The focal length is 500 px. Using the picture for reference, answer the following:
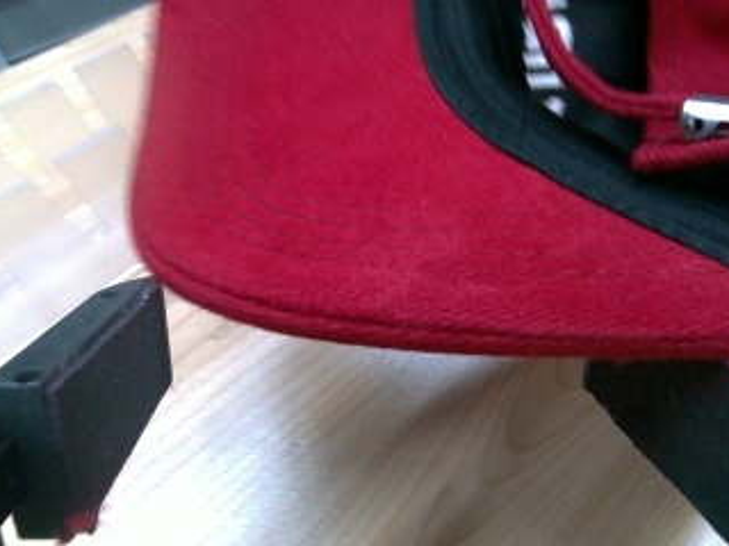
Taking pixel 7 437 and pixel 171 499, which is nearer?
pixel 7 437

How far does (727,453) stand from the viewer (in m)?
0.072

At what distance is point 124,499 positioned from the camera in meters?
0.170

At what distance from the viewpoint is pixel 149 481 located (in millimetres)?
179

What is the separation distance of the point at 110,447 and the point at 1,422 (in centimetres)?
1.8

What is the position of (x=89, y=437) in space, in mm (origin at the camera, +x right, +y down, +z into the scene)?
(-40, 24, 68)

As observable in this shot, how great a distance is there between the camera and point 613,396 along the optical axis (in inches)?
3.65

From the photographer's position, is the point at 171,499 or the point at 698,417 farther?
the point at 171,499

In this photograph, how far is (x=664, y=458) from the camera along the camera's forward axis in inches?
3.24

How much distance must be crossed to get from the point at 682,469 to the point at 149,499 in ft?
0.545

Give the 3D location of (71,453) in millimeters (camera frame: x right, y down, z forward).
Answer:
(-40, 25, 64)

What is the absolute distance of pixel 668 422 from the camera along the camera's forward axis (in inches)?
3.21

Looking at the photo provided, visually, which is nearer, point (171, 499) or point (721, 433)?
point (721, 433)

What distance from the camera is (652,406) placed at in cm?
8.4

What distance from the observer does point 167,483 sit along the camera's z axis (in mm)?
180

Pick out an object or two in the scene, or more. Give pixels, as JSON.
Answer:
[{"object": "brim", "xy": [392, 214]}]

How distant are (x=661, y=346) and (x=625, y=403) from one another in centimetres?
1.8
